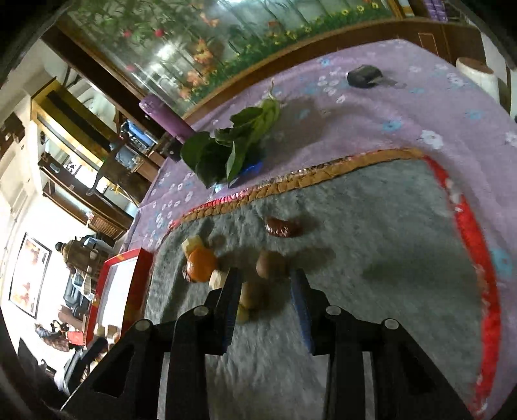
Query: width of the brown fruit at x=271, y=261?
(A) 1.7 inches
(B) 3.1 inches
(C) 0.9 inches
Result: C
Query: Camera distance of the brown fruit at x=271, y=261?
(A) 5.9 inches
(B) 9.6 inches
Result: A
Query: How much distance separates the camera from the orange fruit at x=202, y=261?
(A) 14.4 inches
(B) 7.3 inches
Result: B
